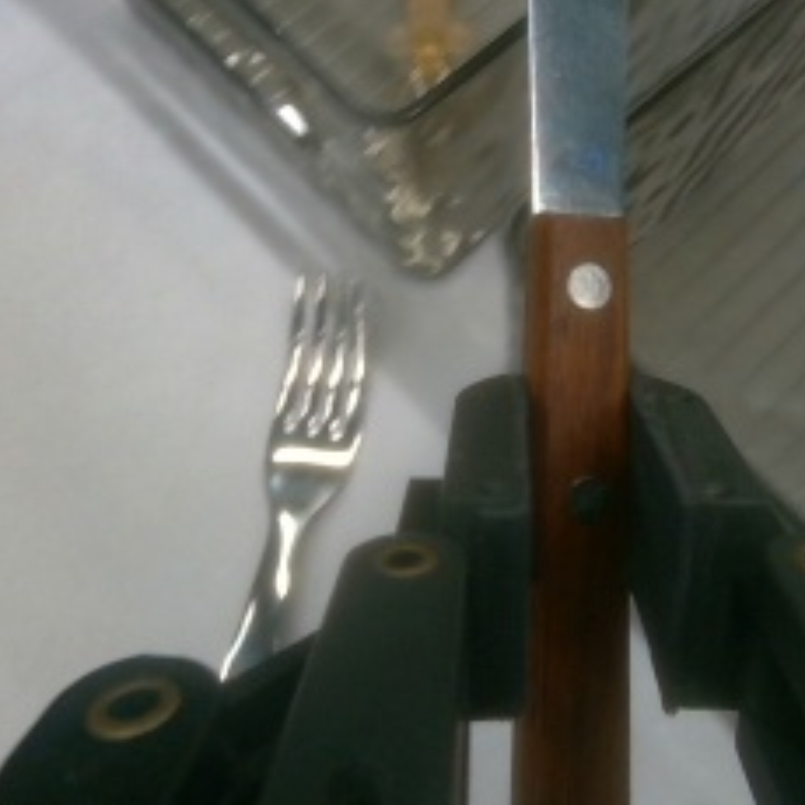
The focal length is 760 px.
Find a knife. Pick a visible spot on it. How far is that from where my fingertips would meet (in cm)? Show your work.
Where the fingertips would meet: pixel (566, 429), depth ~ 11.2 cm
Knife: pixel (572, 761), depth ~ 8.4 cm
Forward = object depth - fingertip depth = 8.4 - 11.2 = -2.8 cm
Right of the fingertips ~ -0.2 cm
Down from the fingertips ~ 3.5 cm
Distance = sqrt(forward**2 + right**2 + down**2) = sqrt((-2.8)**2 + (-0.2)**2 + 3.5**2) = 4.5 cm
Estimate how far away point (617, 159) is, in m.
0.088
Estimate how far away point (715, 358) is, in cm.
21.0
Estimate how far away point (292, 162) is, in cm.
22.8
